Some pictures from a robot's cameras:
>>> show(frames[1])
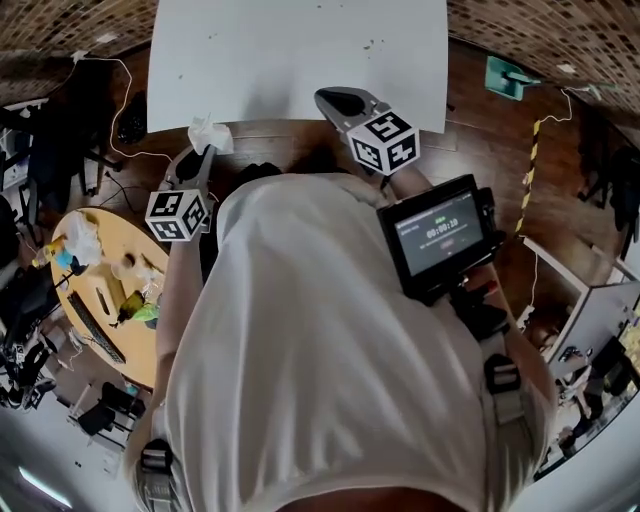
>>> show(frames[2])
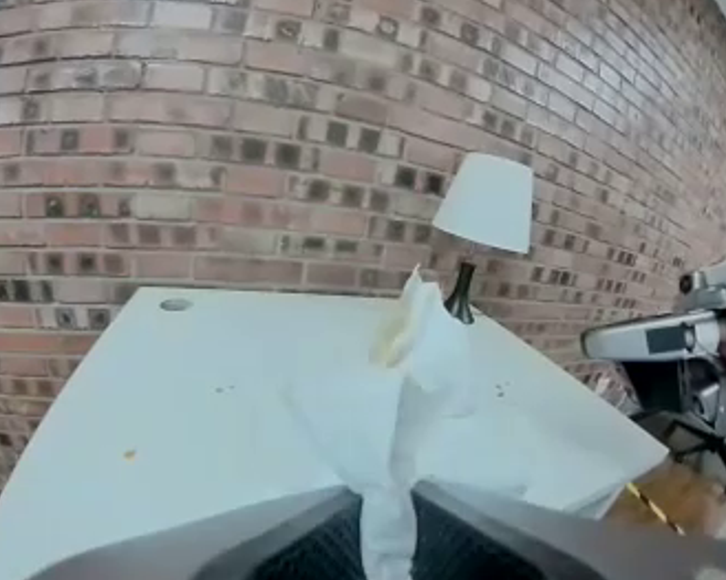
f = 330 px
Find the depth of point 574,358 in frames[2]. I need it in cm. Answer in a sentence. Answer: Seen from the camera, point 574,358 in frames[2] lies at a depth of 118.8 centimeters.
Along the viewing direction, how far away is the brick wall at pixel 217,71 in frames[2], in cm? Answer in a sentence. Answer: The brick wall at pixel 217,71 in frames[2] appears at a camera distance of 55.3 centimeters.
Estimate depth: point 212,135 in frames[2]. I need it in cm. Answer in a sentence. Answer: The range from the camera to point 212,135 in frames[2] is 59.1 centimeters.
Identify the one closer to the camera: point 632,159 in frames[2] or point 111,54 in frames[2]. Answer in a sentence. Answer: Depth-wise, of point 632,159 in frames[2] and point 111,54 in frames[2], the nearer is point 111,54 in frames[2].
